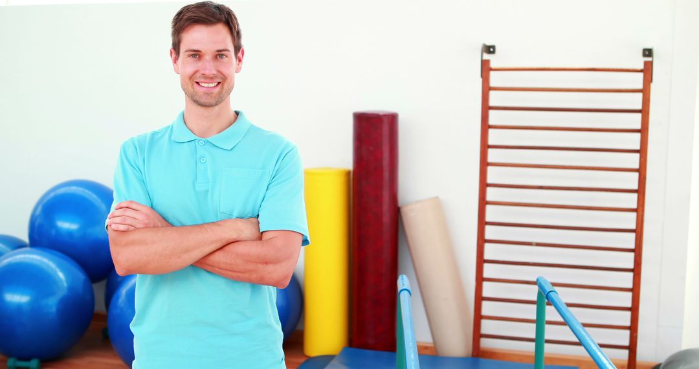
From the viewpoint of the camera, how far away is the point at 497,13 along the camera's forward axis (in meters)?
3.31

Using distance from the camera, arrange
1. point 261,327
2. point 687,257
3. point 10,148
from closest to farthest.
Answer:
point 261,327 → point 687,257 → point 10,148

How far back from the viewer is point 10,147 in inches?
163

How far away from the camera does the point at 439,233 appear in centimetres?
336

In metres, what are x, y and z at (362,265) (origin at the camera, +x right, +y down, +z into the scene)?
(0.07, 0.42, 3.39)

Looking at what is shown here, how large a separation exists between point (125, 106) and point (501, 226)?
91.0 inches

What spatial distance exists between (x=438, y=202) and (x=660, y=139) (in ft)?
3.71

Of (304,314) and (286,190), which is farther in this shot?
(304,314)

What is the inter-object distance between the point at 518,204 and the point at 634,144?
0.65 metres

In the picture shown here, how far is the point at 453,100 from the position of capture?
11.2 feet

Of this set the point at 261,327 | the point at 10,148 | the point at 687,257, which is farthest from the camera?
the point at 10,148

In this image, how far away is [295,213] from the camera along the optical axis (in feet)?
5.11

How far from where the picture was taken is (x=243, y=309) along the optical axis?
1462 mm

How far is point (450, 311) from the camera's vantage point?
11.0 feet

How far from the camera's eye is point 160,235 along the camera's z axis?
1.48m

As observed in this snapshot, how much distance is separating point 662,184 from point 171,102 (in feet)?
8.89

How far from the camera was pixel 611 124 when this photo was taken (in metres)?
3.25

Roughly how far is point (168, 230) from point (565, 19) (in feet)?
8.18

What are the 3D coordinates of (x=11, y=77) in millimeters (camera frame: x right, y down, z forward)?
(-2126, -673, 4074)

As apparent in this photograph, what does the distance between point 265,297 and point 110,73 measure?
2.86m

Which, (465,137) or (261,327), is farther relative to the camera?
(465,137)

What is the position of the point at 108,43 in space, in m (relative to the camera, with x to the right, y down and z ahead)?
(-1.45, -0.85, 3.89)
